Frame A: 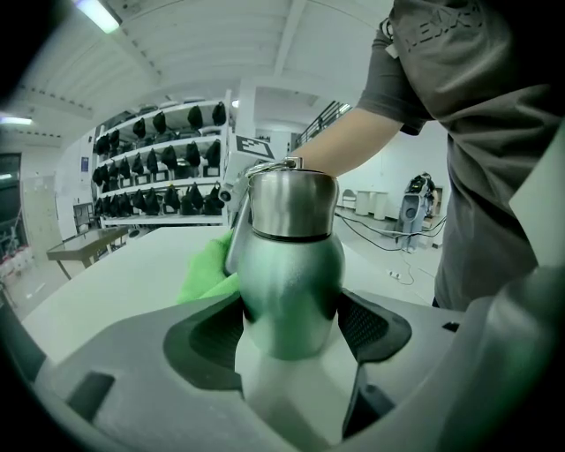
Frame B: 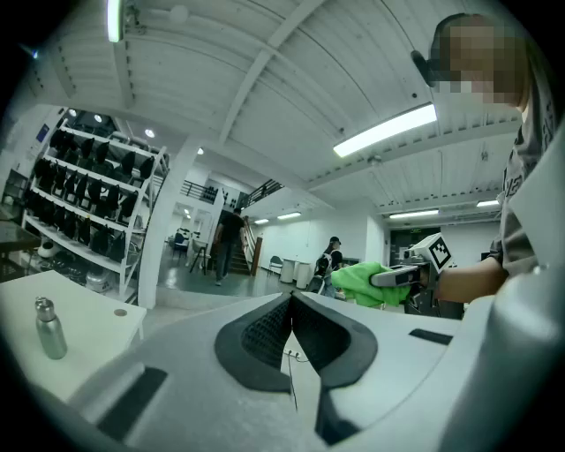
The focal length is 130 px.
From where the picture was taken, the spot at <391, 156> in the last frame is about 157 centimetres away.
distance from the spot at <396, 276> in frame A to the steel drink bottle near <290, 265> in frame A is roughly 182 centimetres
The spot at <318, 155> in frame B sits 216 centimetres from the camera.
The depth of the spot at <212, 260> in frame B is 343 centimetres.
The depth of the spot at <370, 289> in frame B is 23 centimetres.
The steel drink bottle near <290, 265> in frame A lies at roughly 6 centimetres from the camera.
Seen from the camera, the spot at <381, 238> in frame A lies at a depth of 267 centimetres.
